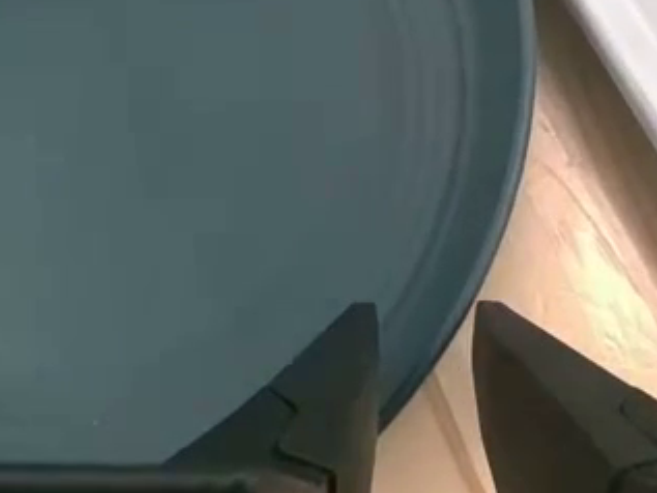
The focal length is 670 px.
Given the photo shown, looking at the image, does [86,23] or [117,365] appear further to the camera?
[86,23]

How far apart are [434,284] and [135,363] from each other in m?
0.065

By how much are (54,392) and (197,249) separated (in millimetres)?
43

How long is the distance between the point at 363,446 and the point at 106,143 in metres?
0.108

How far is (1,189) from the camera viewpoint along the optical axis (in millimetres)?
162

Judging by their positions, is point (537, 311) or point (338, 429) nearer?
point (338, 429)

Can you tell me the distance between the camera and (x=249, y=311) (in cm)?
14.1

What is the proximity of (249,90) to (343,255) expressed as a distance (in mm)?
45

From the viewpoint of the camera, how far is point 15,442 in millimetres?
145

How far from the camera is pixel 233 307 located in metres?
0.142

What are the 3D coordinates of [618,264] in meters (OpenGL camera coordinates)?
(0.057, -0.003, -0.130)

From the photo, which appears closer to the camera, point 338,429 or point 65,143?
point 338,429

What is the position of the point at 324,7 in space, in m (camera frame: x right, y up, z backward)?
(-0.001, 0.054, -0.151)

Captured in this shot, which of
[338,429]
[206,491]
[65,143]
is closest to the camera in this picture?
[206,491]

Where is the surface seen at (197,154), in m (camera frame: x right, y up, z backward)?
(-0.029, 0.021, -0.152)

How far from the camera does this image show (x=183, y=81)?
157 mm

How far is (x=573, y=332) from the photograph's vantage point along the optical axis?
0.130m

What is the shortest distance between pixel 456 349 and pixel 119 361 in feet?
0.232

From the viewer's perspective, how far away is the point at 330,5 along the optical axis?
0.150 m

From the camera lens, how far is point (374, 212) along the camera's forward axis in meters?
0.137

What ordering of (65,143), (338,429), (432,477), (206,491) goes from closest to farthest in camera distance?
(206,491), (338,429), (432,477), (65,143)

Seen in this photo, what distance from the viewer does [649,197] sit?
13.1cm

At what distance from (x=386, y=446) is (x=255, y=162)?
0.065m
